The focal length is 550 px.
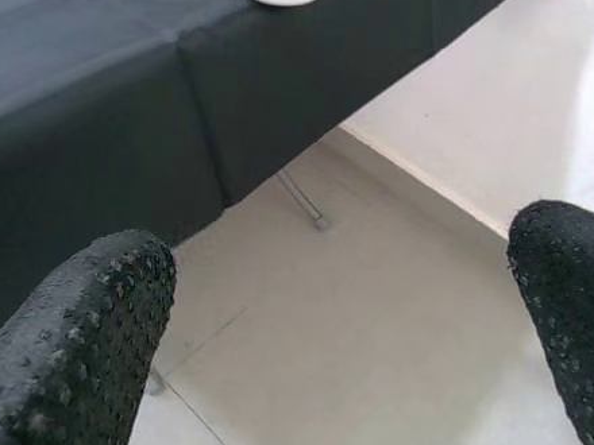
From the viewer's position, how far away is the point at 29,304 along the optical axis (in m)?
0.073

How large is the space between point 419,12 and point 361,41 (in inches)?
2.93

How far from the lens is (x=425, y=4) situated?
0.400m

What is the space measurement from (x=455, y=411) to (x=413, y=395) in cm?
6.8

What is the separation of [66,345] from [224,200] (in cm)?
25.1

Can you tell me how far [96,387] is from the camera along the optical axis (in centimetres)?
7.0

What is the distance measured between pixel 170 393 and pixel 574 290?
84.6 cm

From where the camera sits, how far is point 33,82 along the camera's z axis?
0.746ft

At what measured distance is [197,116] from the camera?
0.277 metres

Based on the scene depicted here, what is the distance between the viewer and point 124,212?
0.263m

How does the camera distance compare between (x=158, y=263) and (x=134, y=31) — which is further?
(x=134, y=31)

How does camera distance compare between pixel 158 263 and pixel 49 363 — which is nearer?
pixel 49 363

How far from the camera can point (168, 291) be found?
101 millimetres

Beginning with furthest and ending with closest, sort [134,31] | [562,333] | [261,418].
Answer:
[261,418]
[134,31]
[562,333]

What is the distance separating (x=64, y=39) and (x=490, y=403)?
0.836 metres

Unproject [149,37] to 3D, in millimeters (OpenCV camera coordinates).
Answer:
(-70, -89, 260)

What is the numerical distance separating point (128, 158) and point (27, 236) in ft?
0.180

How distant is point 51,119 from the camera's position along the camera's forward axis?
0.721 ft

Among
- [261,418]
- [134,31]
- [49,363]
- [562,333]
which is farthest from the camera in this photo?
[261,418]

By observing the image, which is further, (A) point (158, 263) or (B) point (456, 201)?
(B) point (456, 201)

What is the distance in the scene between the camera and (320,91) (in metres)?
0.341

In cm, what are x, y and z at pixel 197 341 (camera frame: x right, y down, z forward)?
(-16.0, 19.2, 90.4)

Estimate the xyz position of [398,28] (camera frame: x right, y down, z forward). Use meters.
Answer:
(0.072, -0.138, 0.385)
